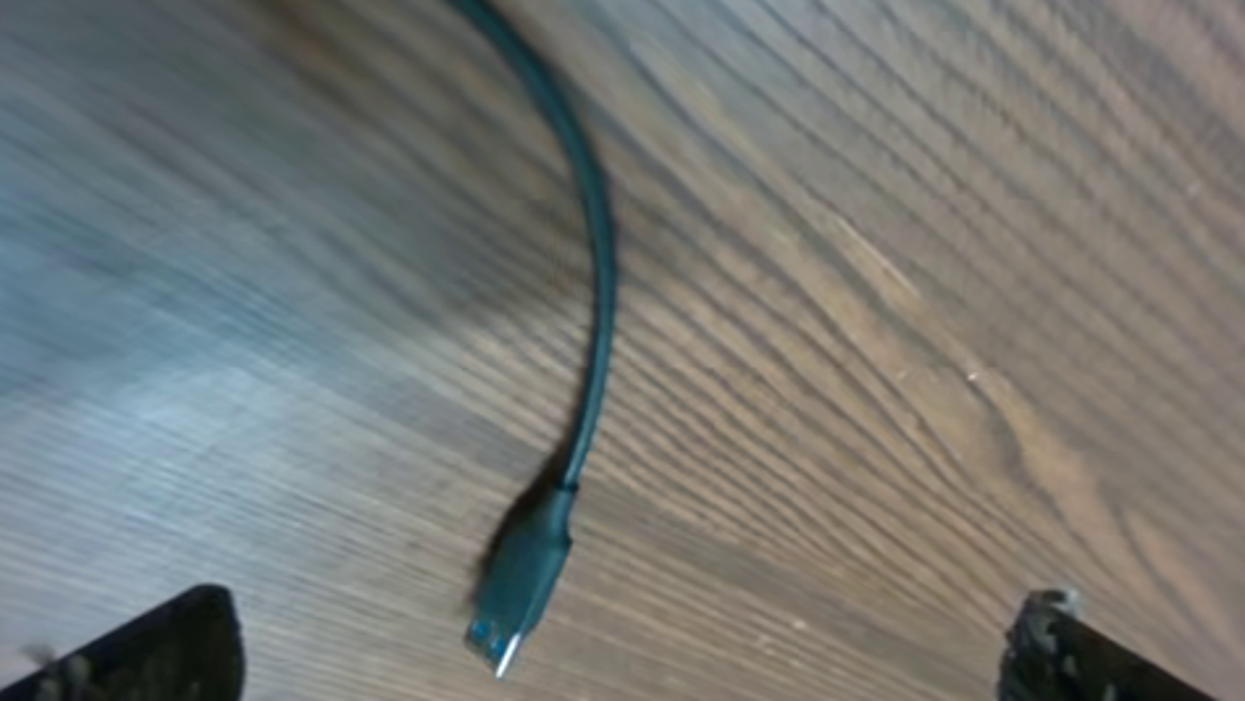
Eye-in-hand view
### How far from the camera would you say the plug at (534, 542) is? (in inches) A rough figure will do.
7 inches

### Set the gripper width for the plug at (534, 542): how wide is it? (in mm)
16 millimeters

